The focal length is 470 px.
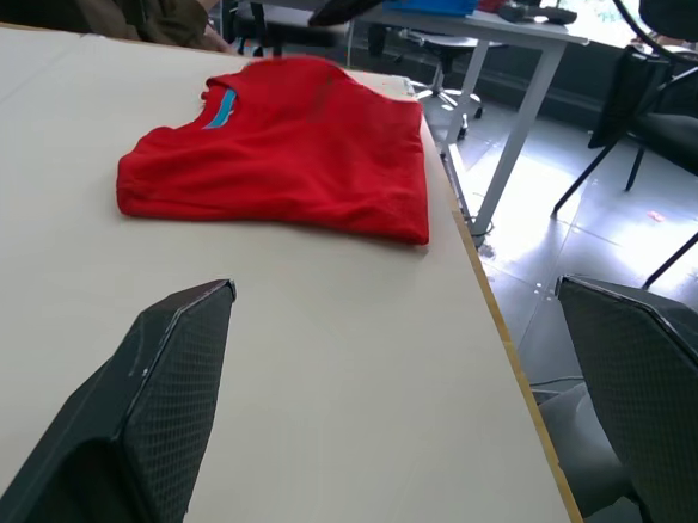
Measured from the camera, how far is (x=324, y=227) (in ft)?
1.044

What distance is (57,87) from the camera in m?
0.430

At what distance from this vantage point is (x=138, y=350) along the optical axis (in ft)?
0.214

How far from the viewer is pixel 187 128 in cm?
38.1

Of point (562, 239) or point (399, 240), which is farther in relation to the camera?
point (562, 239)

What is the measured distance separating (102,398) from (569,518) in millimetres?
197

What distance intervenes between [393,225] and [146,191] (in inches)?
6.48

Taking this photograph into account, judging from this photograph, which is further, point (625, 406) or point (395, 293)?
point (395, 293)

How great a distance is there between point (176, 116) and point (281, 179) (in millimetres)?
153

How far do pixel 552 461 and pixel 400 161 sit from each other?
25.6cm

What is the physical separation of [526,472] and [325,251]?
164 mm

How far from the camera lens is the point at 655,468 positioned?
2.81 inches

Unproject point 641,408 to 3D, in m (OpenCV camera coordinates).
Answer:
(0.046, 0.023, 0.074)

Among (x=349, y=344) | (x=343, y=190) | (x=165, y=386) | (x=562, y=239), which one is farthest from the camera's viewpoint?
(x=562, y=239)

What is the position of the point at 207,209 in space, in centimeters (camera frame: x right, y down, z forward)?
(-9.2, -3.4, 30.5)

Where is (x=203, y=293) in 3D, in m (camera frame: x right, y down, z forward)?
(-0.027, 0.006, 0.086)

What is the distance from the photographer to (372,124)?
1.424ft

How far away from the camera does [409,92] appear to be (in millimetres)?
555

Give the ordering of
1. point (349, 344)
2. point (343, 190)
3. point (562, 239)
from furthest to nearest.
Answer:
1. point (562, 239)
2. point (343, 190)
3. point (349, 344)

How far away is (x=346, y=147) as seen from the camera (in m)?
0.393

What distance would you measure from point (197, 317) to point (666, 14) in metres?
0.381

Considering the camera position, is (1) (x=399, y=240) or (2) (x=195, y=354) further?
(1) (x=399, y=240)

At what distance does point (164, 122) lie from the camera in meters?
0.405
